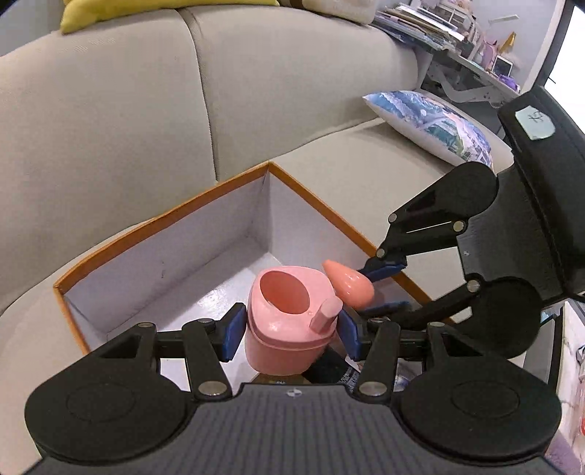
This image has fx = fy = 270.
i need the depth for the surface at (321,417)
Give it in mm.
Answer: 51 mm.
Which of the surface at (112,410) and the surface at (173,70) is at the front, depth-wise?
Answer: The surface at (112,410) is in front.
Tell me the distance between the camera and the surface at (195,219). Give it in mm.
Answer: 205 mm.
